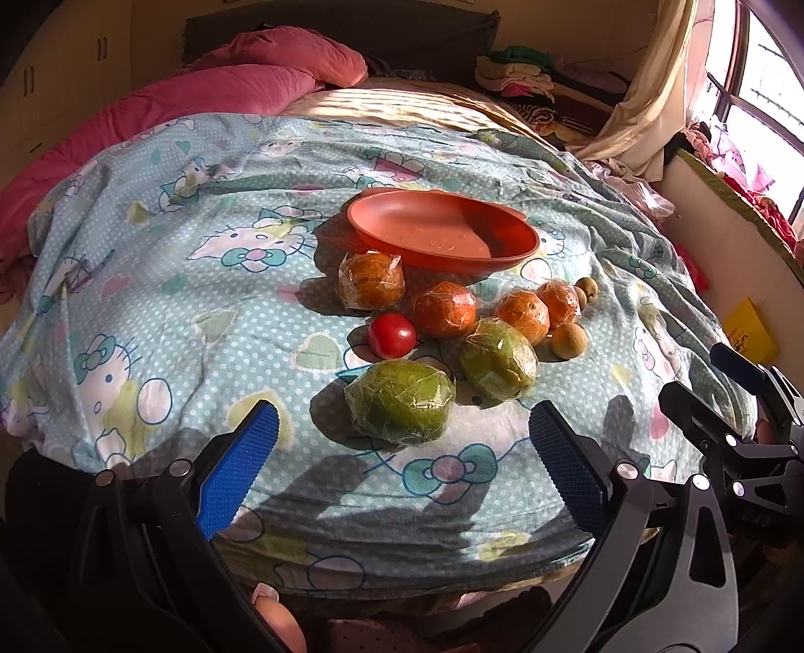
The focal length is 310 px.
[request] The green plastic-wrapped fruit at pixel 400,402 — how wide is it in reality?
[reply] about 5.0 cm
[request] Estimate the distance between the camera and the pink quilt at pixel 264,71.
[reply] about 49.5 cm
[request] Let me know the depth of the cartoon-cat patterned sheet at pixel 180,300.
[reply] about 17.9 cm
